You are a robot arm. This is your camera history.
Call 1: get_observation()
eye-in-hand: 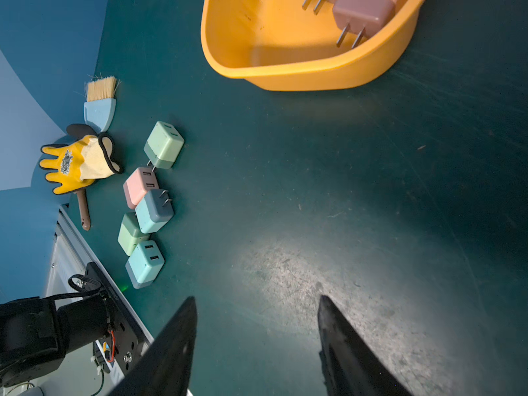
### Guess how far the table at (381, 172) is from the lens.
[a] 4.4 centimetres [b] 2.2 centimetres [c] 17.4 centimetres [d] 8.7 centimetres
c

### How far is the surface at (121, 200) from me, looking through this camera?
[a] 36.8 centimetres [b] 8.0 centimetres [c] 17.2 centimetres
a

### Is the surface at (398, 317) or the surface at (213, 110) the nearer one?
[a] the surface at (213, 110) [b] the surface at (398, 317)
b

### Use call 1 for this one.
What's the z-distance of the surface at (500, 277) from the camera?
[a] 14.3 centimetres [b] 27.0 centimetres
a

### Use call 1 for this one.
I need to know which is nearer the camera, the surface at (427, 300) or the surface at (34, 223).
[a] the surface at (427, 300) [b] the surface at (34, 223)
a

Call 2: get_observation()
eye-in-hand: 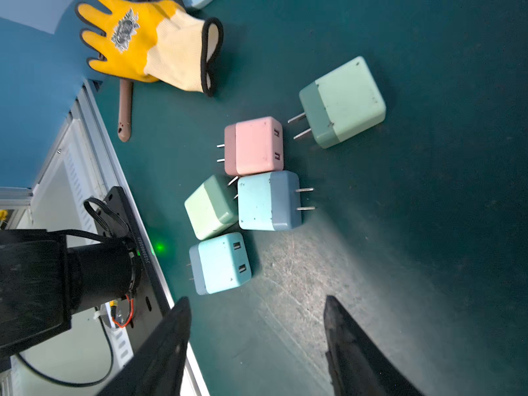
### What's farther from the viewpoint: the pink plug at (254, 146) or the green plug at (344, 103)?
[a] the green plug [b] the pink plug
b

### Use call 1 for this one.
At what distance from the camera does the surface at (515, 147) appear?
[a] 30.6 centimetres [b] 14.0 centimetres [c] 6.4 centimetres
b

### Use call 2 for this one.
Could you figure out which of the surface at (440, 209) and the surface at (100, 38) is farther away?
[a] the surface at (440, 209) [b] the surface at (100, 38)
b

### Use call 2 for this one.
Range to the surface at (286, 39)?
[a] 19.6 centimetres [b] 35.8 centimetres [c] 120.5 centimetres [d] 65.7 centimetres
a

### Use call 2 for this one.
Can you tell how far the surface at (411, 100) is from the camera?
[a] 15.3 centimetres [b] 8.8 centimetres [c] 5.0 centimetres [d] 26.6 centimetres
a

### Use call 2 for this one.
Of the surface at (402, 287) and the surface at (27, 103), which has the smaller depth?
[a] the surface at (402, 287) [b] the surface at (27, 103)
a

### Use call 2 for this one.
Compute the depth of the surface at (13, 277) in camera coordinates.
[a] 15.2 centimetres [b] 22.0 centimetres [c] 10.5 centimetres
a

